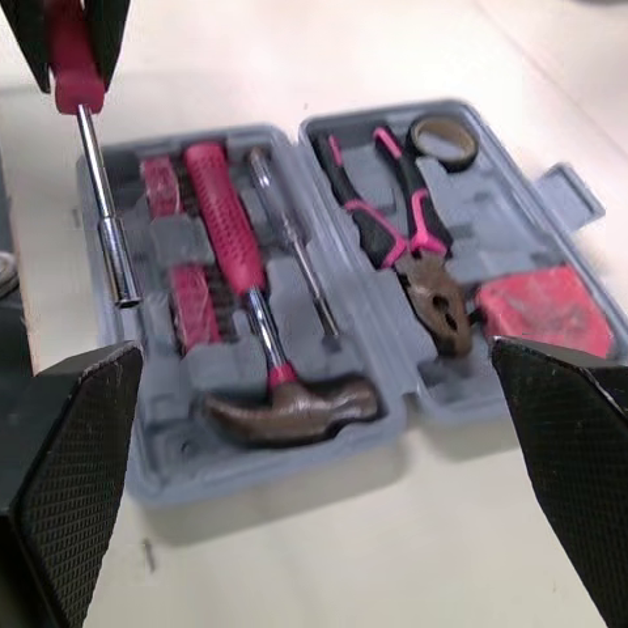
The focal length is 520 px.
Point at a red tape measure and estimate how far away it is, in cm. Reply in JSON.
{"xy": [546, 308], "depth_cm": 24.3}
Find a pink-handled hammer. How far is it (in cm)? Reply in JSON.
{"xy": [246, 275], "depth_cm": 25.1}
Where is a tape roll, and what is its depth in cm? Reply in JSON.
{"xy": [437, 135], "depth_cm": 31.9}
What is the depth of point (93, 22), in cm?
19.5
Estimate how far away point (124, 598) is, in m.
0.189
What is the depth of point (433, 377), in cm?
23.2
